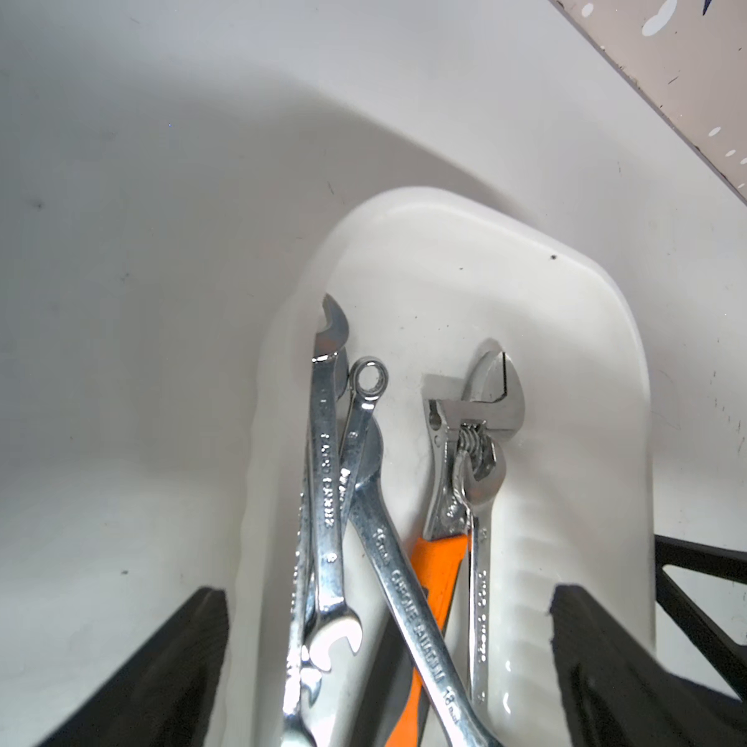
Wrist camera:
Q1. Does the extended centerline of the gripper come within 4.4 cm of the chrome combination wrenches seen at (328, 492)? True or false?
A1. True

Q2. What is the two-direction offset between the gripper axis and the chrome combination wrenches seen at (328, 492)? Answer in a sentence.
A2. To line the gripper up with the chrome combination wrenches seen at (328, 492) in its own frame, it should move 2.4 cm to the left and 2.3 cm down.

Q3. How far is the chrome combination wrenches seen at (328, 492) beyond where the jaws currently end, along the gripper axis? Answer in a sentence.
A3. The axial distance from the jaws to the chrome combination wrenches seen at (328, 492) is 5.8 cm.

